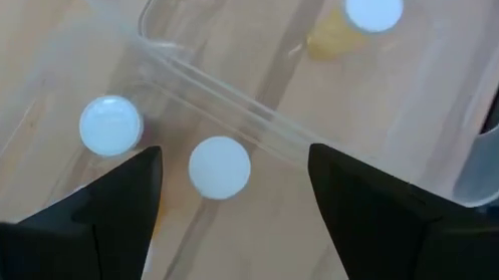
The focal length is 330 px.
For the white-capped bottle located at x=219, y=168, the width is 2.7 cm.
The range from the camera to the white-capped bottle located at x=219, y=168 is 13.9 cm.
